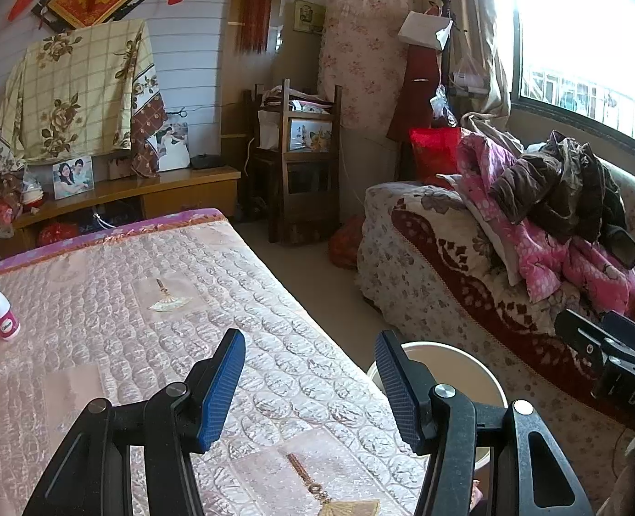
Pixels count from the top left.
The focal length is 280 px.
Query: Of the two, the surface at [196, 68] and the table @ [98, 359], which one is farther back?
Result: the surface at [196, 68]
Query: Can you tell how far the surface at [93, 217] is from the camera in cm?
Result: approx. 112.5 cm
Query: What's the depth to the surface at [424, 420] in cm?
Result: approx. 6.5 cm
Query: The surface at [411, 486] or the surface at [507, 187], farther from camera?
Result: the surface at [507, 187]
Query: How far is the surface at [210, 211] from where the picture was taken in cm?
Result: approx. 76.3 cm
Query: Estimate depth: the surface at [145, 162]. I need it in cm.
Result: approx. 125.9 cm
Query: what is distance between the surface at [210, 211] and the table @ [98, 359]
I need it in cm.
Result: approx. 55.7 cm
